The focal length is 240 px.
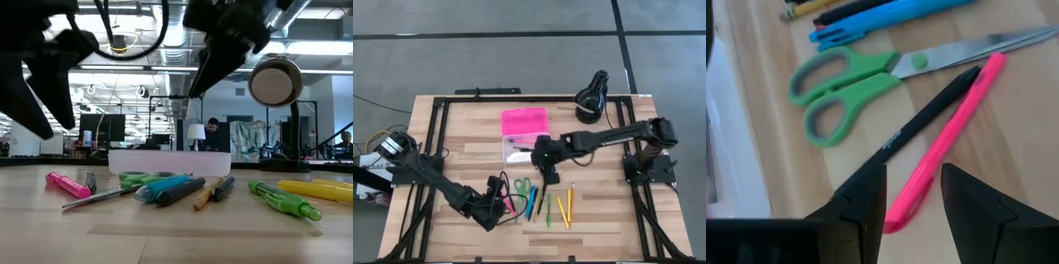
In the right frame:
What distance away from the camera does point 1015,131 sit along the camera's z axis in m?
0.135

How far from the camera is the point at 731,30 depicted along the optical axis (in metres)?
0.267

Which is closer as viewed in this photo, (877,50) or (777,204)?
(877,50)

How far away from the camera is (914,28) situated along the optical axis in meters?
0.167

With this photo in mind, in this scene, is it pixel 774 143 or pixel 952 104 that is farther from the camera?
pixel 774 143

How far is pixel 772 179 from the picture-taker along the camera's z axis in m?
0.227

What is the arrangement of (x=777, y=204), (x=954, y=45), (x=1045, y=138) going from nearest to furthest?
(x=1045, y=138)
(x=954, y=45)
(x=777, y=204)

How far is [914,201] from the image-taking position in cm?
15.4

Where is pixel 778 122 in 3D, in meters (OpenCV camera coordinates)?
(-0.097, -0.009, 0.226)

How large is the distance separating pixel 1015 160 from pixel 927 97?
0.067 metres

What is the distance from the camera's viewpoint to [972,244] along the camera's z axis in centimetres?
7.2

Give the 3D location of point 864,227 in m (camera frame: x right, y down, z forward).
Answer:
(-0.005, 0.025, 0.062)

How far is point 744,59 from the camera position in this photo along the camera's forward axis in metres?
0.254

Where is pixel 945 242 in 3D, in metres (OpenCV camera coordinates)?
(0.041, 0.072, 0.151)

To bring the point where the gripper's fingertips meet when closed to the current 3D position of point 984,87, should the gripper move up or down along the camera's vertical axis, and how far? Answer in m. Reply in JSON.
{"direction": "up", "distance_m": 0.047}

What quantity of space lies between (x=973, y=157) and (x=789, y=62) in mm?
180

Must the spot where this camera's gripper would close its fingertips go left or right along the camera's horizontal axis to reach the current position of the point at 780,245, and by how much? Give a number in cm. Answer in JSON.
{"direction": "left", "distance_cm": 3.1}

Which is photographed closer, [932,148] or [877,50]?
[932,148]

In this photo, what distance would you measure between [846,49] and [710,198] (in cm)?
22.3

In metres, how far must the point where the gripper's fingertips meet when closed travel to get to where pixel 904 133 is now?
0.056

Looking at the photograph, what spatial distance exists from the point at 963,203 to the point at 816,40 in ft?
0.567

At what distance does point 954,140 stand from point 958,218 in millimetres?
71

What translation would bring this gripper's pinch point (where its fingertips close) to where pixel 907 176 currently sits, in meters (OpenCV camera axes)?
(0.002, 0.011, 0.056)

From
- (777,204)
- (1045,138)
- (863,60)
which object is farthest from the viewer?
(777,204)

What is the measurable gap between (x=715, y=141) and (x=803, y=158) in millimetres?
126

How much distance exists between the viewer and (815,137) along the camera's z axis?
19.7 cm

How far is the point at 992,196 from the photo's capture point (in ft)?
0.231
